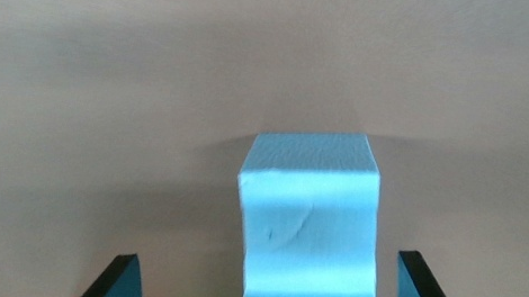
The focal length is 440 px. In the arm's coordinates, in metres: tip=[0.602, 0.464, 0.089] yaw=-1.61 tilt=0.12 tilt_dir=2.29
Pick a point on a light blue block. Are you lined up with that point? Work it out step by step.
Light blue block: pixel (310, 252)
Going straight down, the gripper lands at: (277, 229)
Offset right in the image ≈ 0.013 m
Offset up in the image ≈ -0.011 m
Image right, in the arm's axes = (cos(yaw), sin(yaw)) = (cos(-1.61), sin(-1.61)) = (-0.039, -0.999)
Image up, in the arm's axes = (-sin(yaw), cos(yaw)) = (0.999, -0.039)
Move = offset right × image right + offset up × image up = 0.013 × (-0.039, -0.999) + (-0.011) × (0.999, -0.039) = (-0.011, -0.013) m
Target = tip + move = (0.602, 0.464) + (-0.011, -0.013) = (0.591, 0.451) m
Length of the move = √((-0.011)² + (-0.013)²) = 0.017 m
Lined up (within 0.02 m)? 0.017 < 0.02, so yes
